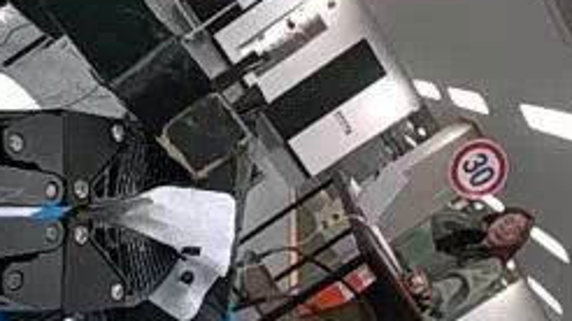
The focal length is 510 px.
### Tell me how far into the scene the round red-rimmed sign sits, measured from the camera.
13 ft

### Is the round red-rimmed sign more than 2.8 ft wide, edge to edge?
No

